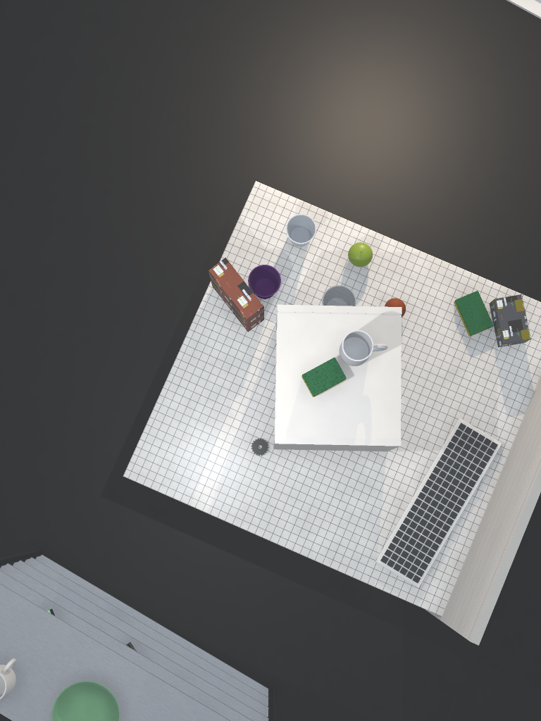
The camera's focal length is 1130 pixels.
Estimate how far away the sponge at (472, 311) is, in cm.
303.3
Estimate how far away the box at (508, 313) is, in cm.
295.7
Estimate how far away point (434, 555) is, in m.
2.913
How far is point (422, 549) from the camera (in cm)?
291.2
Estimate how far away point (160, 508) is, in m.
3.738
